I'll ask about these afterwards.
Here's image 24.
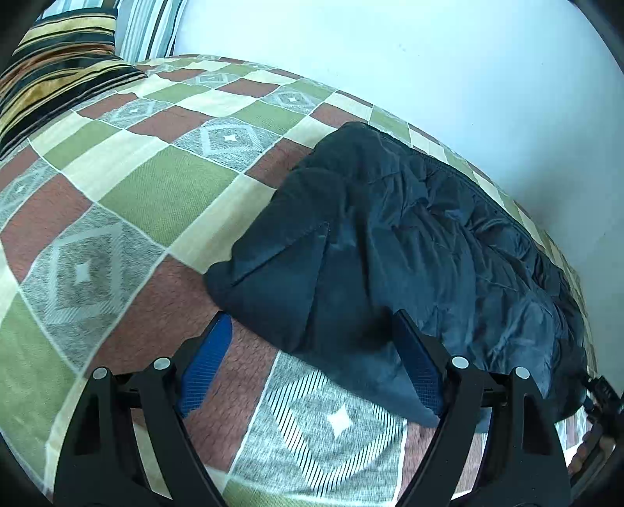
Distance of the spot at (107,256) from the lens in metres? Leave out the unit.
0.134
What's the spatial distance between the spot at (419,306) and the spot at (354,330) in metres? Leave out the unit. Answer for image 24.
0.047
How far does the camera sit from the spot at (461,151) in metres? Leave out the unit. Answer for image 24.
0.532
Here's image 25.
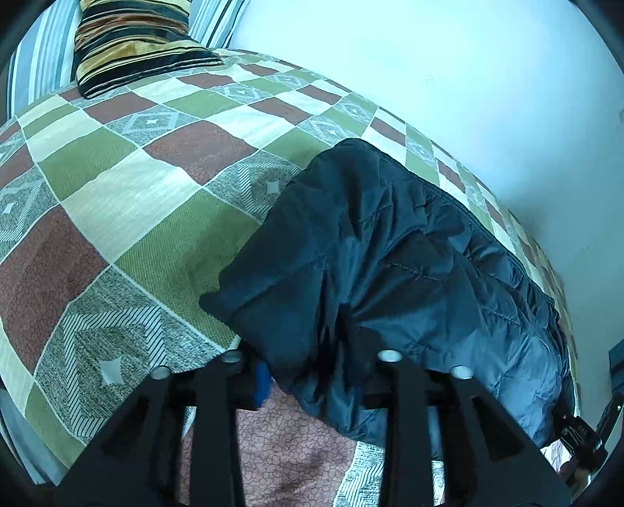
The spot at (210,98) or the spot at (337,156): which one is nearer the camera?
spot at (337,156)
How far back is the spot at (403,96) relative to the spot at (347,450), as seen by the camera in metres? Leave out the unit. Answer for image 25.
0.479
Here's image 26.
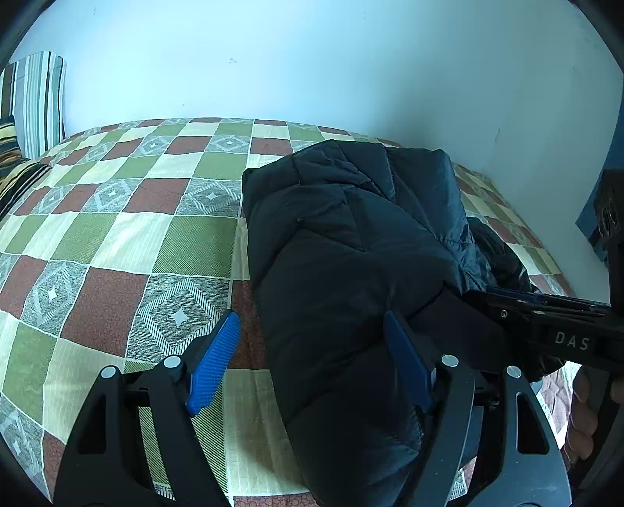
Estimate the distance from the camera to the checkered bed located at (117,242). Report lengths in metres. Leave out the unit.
0.236
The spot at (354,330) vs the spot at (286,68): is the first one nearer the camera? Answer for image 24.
Yes.
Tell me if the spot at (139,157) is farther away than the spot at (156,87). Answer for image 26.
No.
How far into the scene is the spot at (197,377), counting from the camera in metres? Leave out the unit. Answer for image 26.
0.066
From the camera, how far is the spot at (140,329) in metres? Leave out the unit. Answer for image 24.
0.117
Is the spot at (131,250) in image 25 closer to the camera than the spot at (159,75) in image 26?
Yes.
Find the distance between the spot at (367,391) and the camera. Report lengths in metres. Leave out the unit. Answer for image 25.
0.065
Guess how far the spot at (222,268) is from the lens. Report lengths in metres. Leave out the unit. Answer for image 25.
0.168
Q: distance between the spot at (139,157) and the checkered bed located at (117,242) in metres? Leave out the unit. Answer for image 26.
0.264
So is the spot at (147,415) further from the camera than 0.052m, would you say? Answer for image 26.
Yes.
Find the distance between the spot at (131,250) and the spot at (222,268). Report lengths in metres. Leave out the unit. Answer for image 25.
0.073
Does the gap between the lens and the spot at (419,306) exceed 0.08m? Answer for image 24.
Yes.
